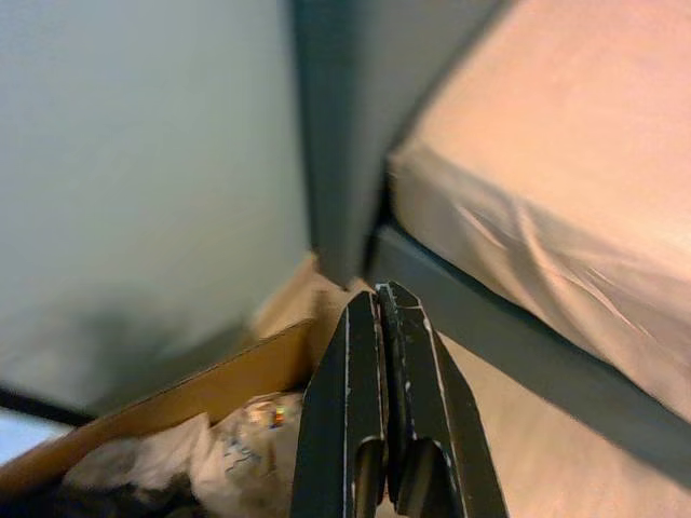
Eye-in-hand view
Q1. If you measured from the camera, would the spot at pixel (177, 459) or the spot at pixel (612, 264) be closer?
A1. The spot at pixel (612, 264).

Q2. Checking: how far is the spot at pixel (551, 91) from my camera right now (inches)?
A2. It's roughly 22.4 inches from the lens.

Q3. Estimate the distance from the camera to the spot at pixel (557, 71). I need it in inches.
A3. About 23.4 inches from the camera.

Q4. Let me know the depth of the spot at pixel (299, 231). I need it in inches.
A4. I'd say 30.4 inches.

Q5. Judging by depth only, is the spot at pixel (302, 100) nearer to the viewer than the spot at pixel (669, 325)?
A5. No.

